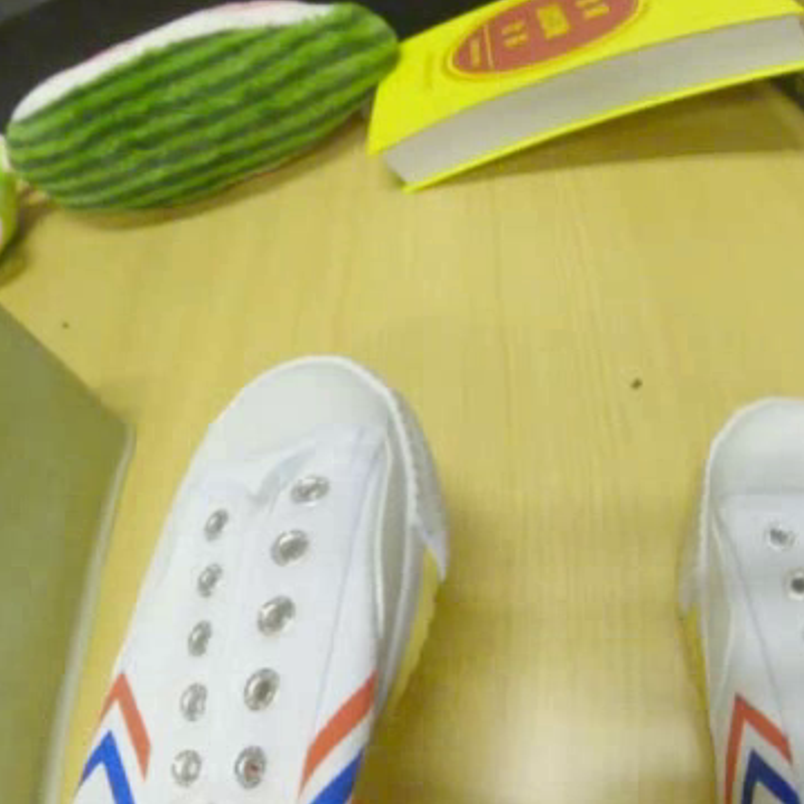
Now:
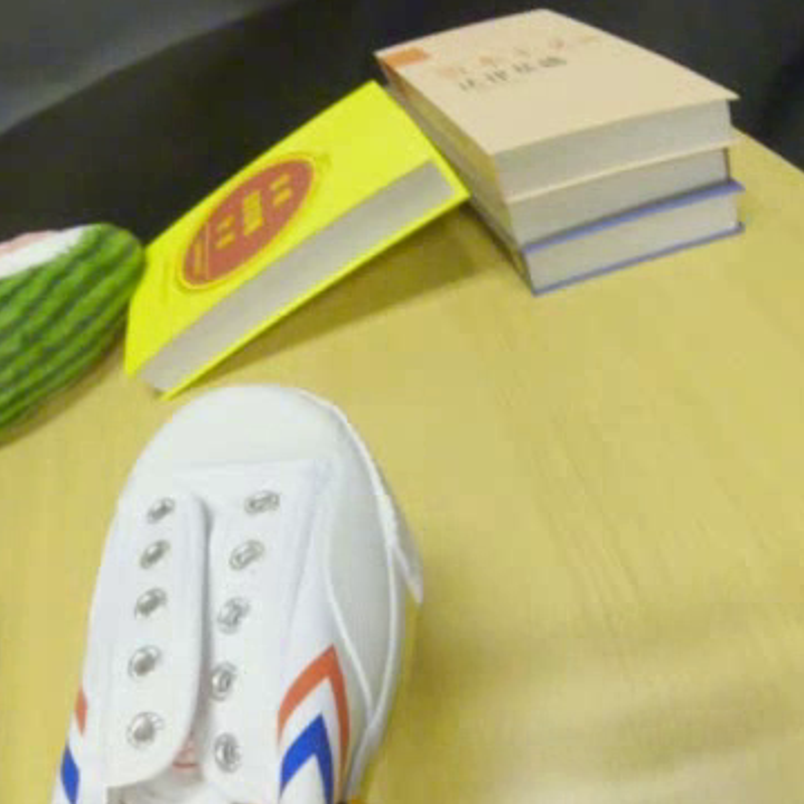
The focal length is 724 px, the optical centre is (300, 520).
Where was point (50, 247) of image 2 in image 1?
[294, 12]
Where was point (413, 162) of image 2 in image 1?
[765, 11]
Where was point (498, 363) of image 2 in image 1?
out of view
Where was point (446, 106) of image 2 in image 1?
out of view
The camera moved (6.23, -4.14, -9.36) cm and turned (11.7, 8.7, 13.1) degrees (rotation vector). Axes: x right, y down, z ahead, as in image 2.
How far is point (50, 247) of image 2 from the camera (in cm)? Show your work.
Match in image 1: (294, 12)
Lens distortion: too large to triangulate
Depth by eye ≈ 50.4 cm
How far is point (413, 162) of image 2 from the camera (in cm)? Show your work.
Match in image 1: (765, 11)
Lens distortion: too large to triangulate
Depth by eye ≈ 38.5 cm
